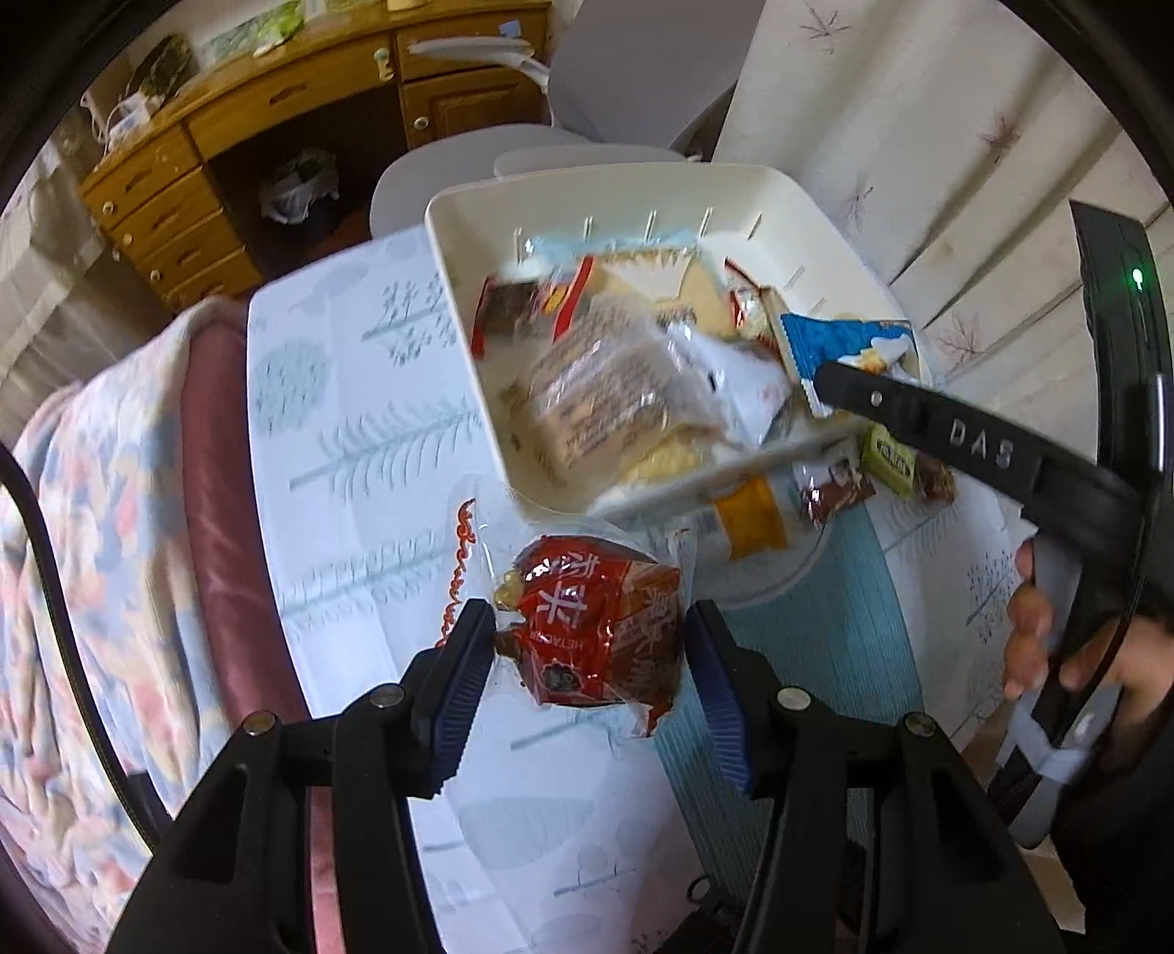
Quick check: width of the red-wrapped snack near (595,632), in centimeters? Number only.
4.2

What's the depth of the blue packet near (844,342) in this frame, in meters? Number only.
0.171

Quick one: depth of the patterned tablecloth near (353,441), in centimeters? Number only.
29.1

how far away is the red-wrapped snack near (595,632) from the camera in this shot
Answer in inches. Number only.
4.0

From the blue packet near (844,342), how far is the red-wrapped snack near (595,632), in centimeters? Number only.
16.8

